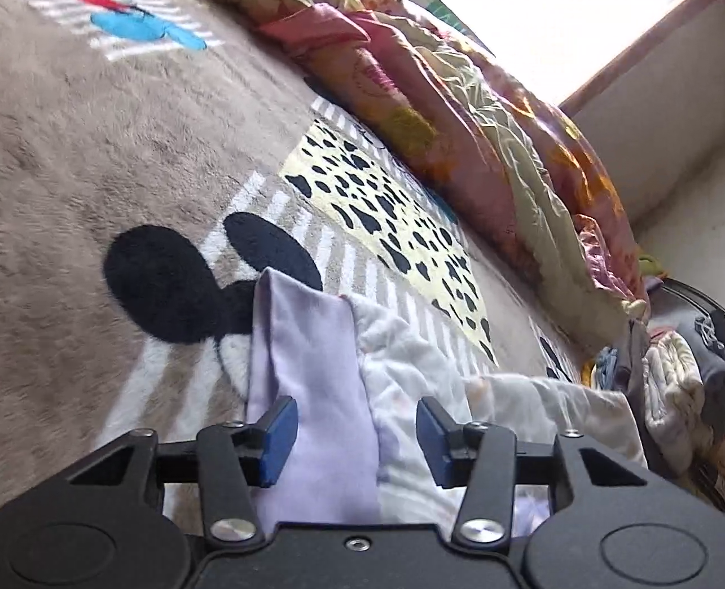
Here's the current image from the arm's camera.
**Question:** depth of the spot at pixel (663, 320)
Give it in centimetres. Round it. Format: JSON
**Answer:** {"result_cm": 139}

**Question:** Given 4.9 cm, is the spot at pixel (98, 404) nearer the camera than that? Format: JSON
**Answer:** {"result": false}

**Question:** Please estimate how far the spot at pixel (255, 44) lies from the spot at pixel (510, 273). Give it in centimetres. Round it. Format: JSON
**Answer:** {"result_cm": 63}

